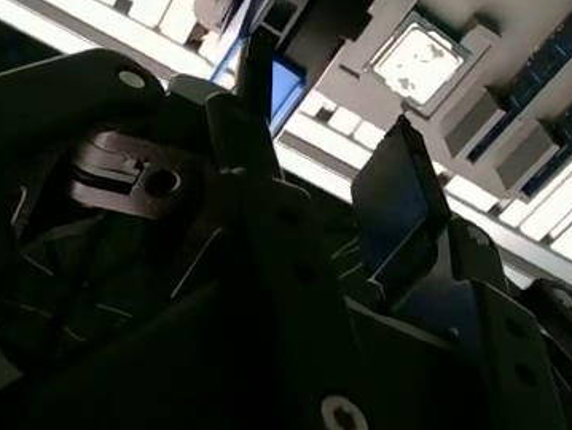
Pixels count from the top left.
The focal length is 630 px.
[INFO] real distance point <430, 27> to point <85, 166> (centimeters): 22.9
[INFO] measured depth of point <113, 37> (centimeters): 31.8
[INFO] point <448, 74> distance from viewpoint (centimeters): 30.4
[INFO] point <430, 27> z distance from camera (centimeters): 29.2
[INFO] line length point <176, 8> to point <113, 37> (centimeters): 3.7
[INFO] point <176, 8> or point <282, 258> farther away: point <176, 8>
[INFO] camera depth of point <155, 46> (centimeters): 32.0
